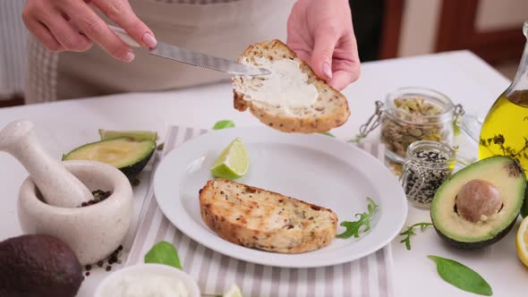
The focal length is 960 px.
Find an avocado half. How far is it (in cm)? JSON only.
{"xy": [117, 154], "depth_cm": 105.4}
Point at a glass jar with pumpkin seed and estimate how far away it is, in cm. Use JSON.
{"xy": [413, 120], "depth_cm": 113.0}
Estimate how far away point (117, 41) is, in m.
1.00
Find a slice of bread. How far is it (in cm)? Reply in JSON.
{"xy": [264, 218], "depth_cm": 96.2}
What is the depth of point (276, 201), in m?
1.00
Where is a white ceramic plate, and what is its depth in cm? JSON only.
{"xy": [288, 177], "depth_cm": 107.9}
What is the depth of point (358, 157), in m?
1.09
